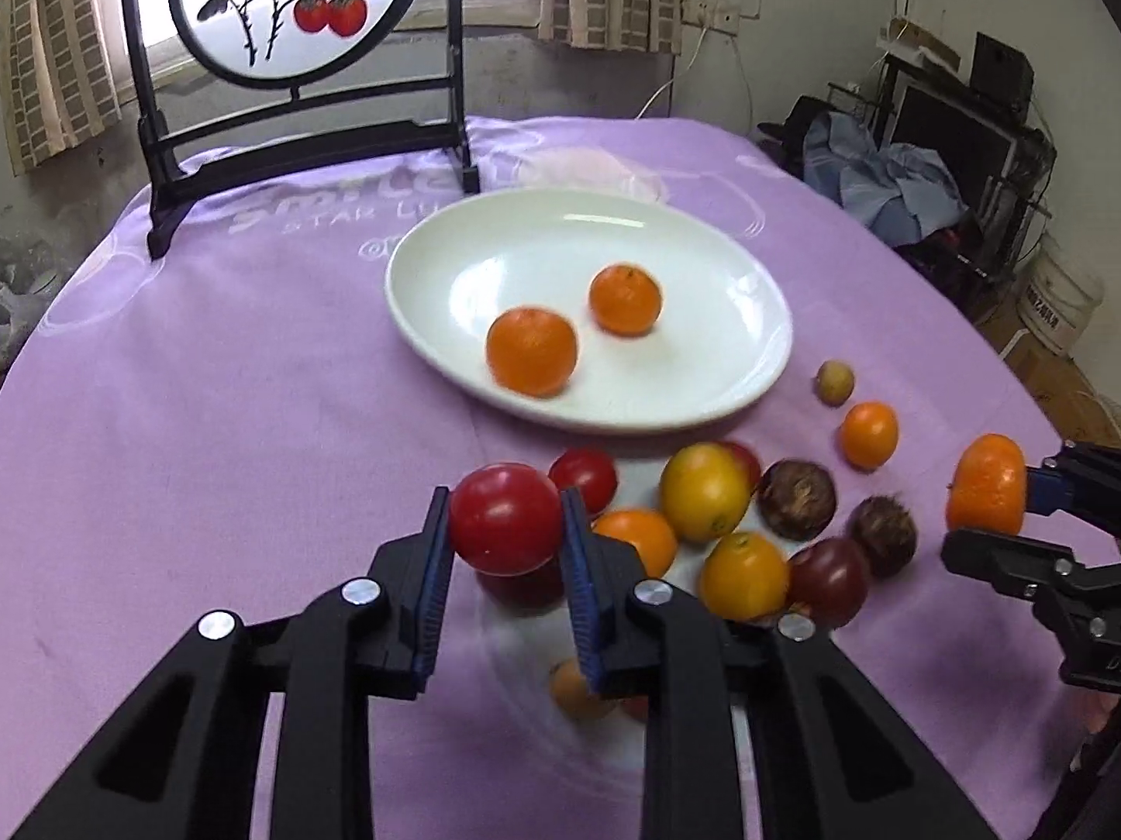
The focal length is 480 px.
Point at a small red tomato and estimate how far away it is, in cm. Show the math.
Pixel: (587, 471)
Opposite edges: (562, 454), (613, 497)
Apparent size = sqrt((613 - 562)**2 + (497 - 454)**2) = 67 px
Actual size ~ 2.9 cm
Depth = focal length * actual size / apparent size = 480 * 2.9 / 67 = 20.8 cm
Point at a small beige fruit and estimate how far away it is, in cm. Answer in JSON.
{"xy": [578, 702], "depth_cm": 13.3}
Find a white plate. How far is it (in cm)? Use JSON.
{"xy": [501, 251], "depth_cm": 34.1}
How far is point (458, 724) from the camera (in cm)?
14.1
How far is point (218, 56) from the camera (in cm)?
35.1
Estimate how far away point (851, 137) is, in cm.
85.2
